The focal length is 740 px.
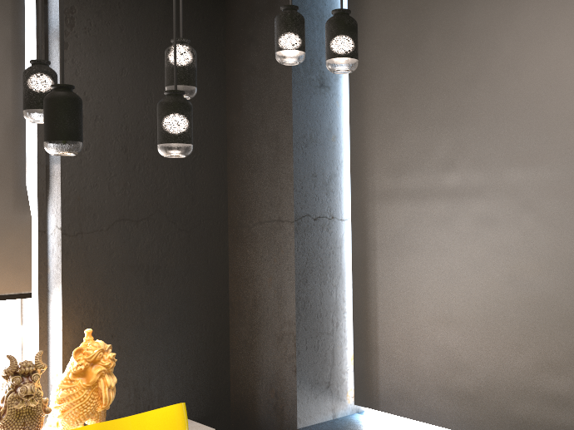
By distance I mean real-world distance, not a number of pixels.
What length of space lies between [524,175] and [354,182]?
121 cm

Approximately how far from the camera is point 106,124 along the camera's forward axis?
432cm

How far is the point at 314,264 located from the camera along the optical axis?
4.41 metres

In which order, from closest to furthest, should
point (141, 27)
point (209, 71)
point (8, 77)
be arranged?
point (8, 77) < point (141, 27) < point (209, 71)

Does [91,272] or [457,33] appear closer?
[457,33]

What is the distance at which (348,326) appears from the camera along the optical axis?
4.58m

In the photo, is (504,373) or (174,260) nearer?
(504,373)

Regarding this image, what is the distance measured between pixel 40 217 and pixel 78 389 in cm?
110

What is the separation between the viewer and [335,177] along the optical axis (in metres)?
4.52

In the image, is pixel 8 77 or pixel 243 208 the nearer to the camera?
pixel 8 77

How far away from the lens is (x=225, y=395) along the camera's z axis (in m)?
4.82

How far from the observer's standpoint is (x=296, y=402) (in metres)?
4.32

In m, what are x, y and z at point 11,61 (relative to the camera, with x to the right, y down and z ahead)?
(-1.55, -0.86, 4.21)

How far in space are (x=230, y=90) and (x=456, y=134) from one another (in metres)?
1.61

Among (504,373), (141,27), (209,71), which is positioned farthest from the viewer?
(209,71)

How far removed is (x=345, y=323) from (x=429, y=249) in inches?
32.1

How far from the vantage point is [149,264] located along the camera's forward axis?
14.7ft

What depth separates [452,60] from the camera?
3.92 m

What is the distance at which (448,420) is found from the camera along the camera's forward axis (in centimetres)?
398

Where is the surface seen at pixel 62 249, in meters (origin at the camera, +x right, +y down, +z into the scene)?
(-1.24, 0.19, 4.16)

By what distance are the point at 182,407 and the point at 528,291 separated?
68.9 inches

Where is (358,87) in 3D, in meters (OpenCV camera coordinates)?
(0.44, -0.78, 4.49)

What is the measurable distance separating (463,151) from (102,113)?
207 cm
